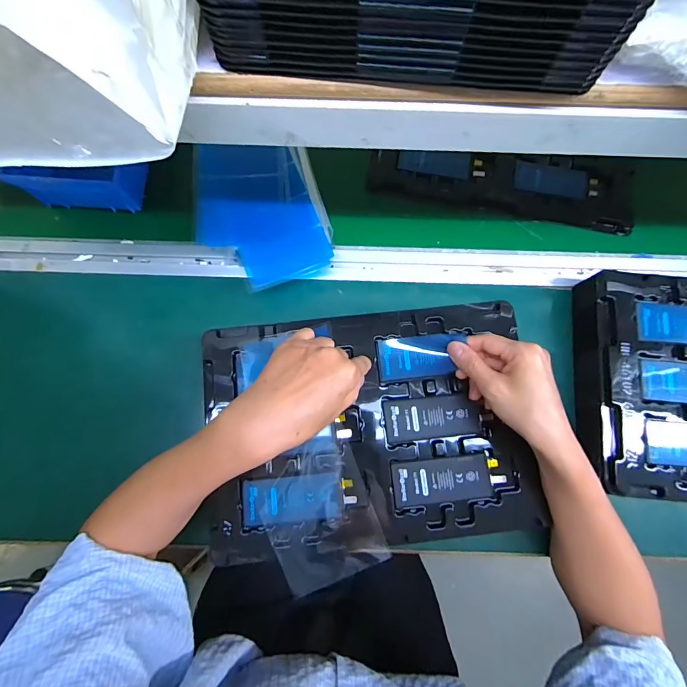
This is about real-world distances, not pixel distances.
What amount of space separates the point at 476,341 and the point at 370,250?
178mm

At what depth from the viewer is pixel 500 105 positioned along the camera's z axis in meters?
0.248

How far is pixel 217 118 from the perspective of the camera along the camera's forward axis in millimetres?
266

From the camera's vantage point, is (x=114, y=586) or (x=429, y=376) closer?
(x=114, y=586)

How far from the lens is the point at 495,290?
45.9 cm

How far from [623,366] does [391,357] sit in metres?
0.235

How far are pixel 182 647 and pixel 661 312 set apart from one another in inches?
22.04

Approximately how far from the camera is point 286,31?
217 mm

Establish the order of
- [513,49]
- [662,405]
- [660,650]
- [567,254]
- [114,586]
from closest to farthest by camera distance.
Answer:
[513,49], [114,586], [660,650], [662,405], [567,254]

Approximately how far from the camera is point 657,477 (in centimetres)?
35.8

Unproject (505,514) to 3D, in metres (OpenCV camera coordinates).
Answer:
(0.158, 0.166, 0.366)

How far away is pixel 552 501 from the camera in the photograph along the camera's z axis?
35.1cm

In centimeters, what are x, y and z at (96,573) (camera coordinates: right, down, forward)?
(-18.9, 17.6, 28.8)

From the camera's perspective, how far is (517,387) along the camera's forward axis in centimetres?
32.8

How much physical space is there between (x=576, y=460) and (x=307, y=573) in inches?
10.20

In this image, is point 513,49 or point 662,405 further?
point 662,405

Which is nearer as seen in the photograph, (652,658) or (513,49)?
(513,49)

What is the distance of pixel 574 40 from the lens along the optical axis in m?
0.205

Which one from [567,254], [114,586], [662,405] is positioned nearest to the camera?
[114,586]

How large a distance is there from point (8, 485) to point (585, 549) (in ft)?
2.290

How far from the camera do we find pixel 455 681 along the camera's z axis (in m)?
0.352

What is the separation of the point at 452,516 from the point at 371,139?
34.0 cm

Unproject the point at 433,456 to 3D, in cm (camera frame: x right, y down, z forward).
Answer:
(9.1, 11.5, 38.2)
